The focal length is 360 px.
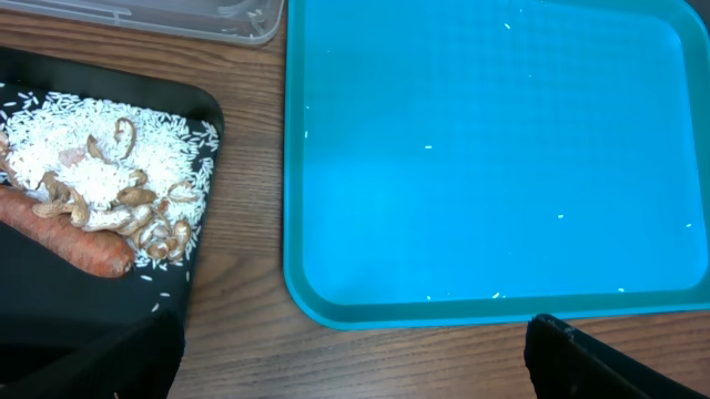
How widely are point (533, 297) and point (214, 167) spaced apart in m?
0.274

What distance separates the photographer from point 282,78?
285 mm

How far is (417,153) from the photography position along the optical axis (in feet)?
0.969

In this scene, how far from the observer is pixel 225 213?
264mm

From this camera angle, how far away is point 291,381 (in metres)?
0.261

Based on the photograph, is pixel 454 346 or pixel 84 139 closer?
pixel 84 139

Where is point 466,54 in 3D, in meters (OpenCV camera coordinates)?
(0.097, -0.129, 0.315)

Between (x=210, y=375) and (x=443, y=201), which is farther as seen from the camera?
(x=443, y=201)

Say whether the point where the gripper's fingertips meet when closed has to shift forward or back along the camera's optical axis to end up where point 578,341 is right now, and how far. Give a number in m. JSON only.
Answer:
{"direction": "back", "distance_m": 0.020}

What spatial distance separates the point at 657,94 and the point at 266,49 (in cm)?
37.6

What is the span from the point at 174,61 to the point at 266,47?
7.0 cm

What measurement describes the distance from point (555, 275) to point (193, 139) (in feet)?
1.027

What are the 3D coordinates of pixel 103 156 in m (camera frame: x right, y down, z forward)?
(-0.165, -0.029, 0.234)

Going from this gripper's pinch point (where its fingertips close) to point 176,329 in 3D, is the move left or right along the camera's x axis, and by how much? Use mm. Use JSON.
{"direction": "left", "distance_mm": 46}

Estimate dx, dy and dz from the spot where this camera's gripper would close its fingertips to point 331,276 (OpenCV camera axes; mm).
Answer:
(-18, 23, 176)

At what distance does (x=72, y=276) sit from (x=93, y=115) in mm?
111

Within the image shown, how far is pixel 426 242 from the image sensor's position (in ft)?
0.947

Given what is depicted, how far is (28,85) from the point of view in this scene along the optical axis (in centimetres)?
24.4

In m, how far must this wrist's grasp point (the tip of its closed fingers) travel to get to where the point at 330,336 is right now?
0.187

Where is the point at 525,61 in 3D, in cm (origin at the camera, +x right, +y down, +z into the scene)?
(15.4, -12.8, 32.6)

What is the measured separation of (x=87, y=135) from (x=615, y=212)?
431 mm

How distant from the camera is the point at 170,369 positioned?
90mm

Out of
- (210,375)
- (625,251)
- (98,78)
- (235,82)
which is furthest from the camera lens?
(625,251)

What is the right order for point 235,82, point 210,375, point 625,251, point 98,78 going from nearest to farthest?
point 98,78, point 210,375, point 235,82, point 625,251

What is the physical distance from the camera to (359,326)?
262 mm

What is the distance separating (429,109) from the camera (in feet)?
0.991

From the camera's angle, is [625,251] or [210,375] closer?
[210,375]
